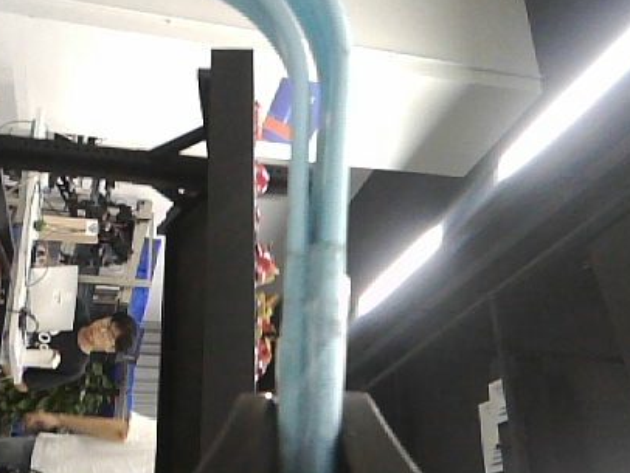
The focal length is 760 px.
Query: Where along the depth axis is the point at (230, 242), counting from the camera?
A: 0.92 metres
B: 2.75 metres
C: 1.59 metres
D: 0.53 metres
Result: C
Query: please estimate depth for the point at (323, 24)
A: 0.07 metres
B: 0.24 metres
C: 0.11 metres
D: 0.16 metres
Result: C
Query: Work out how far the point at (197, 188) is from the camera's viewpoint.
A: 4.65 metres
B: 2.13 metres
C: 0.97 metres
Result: B
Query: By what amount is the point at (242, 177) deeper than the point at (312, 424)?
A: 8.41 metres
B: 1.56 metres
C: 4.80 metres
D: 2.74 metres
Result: B
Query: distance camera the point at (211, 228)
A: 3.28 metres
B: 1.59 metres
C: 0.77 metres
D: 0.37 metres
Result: B
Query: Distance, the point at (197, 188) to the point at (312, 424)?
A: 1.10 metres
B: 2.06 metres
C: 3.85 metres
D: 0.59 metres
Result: B
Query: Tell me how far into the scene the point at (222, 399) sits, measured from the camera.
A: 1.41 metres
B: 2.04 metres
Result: A
